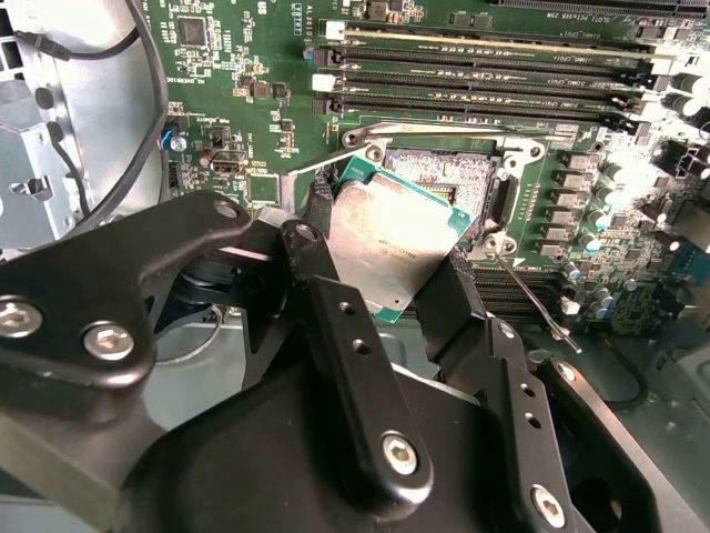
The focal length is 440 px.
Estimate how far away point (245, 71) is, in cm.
20.5
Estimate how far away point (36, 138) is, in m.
0.145
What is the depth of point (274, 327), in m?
0.108
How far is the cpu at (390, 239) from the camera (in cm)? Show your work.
Real size ≈ 4.1 cm
Endpoints: (336, 197), (432, 272)
Size in the image = sqrt((432 - 336)^2 + (272 - 197)^2) = 122 px
Distance from the camera = focal length * real size / size in the image = 440 * 4.1 / 122 = 14.8 cm
